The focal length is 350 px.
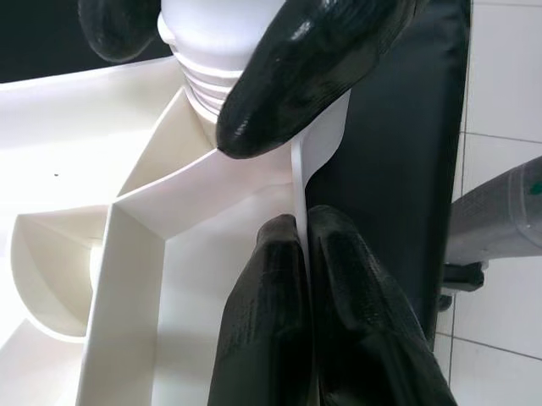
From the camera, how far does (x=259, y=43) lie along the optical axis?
0.223ft

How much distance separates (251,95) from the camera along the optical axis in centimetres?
7.0

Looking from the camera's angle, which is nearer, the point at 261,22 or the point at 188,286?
the point at 261,22

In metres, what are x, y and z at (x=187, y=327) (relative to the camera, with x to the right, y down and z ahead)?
(-0.034, 0.050, 0.136)

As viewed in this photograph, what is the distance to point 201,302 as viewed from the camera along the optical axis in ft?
0.457

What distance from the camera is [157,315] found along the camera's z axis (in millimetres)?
142

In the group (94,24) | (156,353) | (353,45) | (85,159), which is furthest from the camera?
(85,159)

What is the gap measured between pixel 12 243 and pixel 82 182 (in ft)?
0.167

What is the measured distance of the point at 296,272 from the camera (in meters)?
0.068

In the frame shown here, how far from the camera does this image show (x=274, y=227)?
8.4cm

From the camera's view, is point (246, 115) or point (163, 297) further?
point (163, 297)

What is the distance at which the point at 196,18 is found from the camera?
0.274 ft

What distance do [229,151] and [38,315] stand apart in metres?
0.109

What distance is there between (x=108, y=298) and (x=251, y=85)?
88 millimetres

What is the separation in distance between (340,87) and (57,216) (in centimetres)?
14.0

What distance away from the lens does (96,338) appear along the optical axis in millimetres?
105

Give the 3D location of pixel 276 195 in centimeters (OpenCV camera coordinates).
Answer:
(0.1, -0.3, 14.7)

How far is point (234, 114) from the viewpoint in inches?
2.90

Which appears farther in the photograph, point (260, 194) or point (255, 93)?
point (260, 194)

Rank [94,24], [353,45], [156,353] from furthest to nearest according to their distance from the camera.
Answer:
[156,353] → [94,24] → [353,45]

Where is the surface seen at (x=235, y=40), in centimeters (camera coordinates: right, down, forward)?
(-0.9, -3.9, 8.2)
